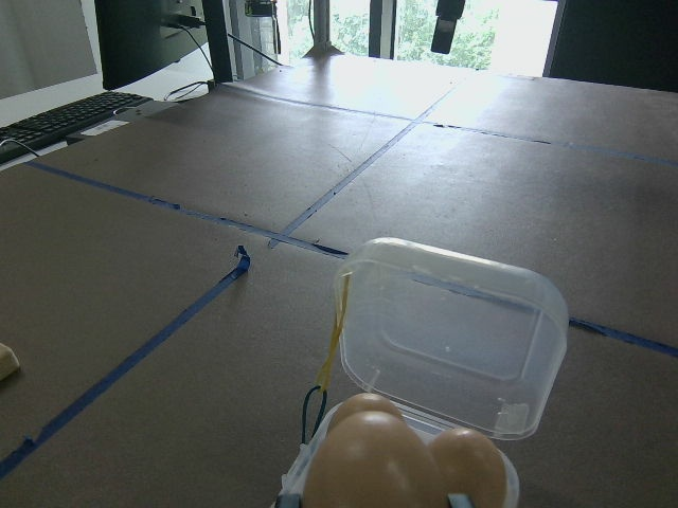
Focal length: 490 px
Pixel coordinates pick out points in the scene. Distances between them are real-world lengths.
Next, the distance between pixel (581, 361) and pixel (637, 415). 5.1 centimetres
Between pixel (378, 419) and pixel (578, 210), how much farther out is the latter? 39.4 centimetres
What distance is there between pixel (578, 210) and pixel (244, 361)? 40.9 centimetres
Are the camera and pixel (342, 191) separated by more than 100 centimetres? Reply YES or NO. NO
What is the distance between the camera and pixel (244, 361)? 35.3 centimetres
What's the distance from my viewpoint to pixel (581, 361)? 35.5 centimetres
